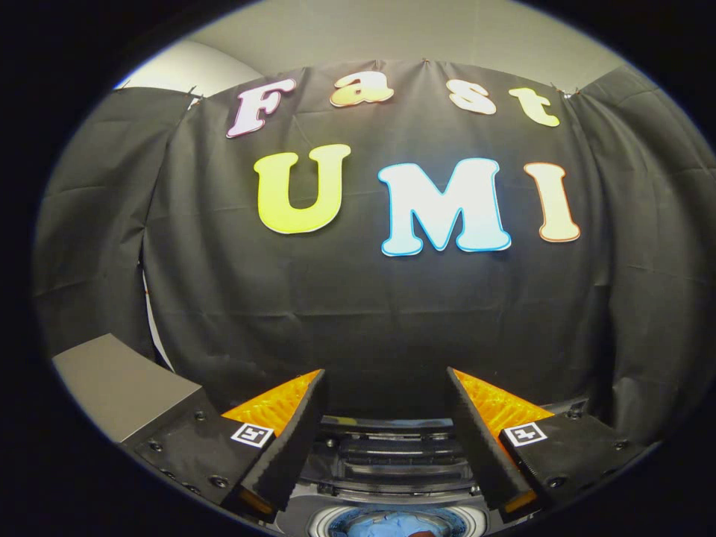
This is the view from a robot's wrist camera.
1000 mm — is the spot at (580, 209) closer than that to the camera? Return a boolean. true
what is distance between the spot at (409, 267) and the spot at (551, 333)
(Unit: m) 0.518
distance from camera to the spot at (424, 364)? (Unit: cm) 64.4
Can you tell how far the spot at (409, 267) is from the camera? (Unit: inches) 25.1
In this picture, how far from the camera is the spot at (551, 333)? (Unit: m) 0.555
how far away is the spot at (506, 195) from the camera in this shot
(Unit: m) 0.569
